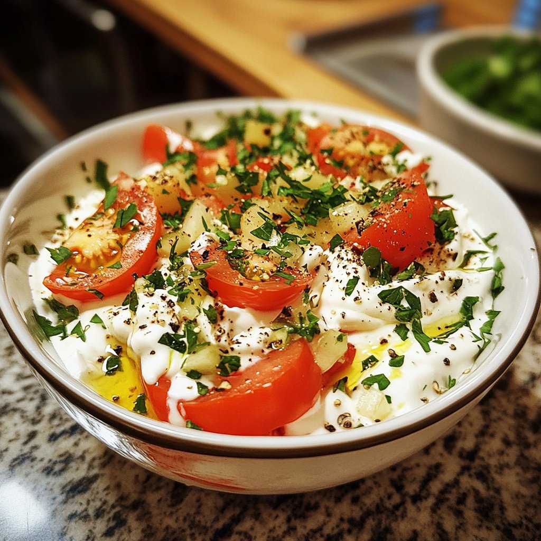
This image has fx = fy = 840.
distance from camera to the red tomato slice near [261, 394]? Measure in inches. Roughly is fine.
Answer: The red tomato slice near [261, 394] sits about 11 in away.
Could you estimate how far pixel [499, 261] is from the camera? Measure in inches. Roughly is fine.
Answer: Its depth is about 13 in.
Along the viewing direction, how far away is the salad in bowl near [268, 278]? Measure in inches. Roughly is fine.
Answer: 12 in from the camera.
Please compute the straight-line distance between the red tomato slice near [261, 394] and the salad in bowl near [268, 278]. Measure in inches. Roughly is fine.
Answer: ~2 in
